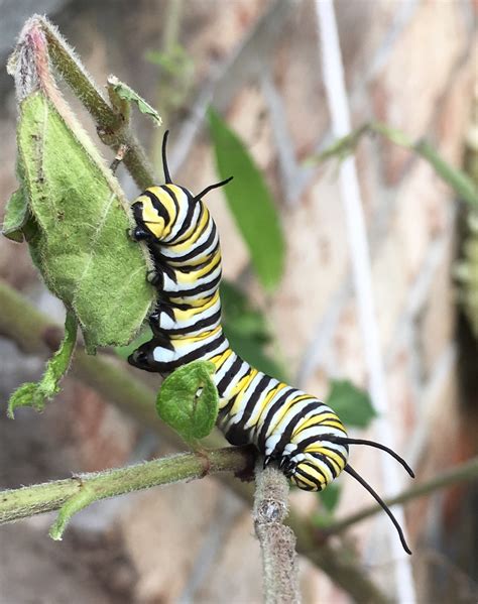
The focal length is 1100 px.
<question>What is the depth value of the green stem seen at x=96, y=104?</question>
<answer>It's roughly 126 mm from the lens.</answer>
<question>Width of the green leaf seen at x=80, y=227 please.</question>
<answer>It's about 12 mm across.</answer>
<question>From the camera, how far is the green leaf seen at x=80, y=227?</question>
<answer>It's about 122 mm away.</answer>
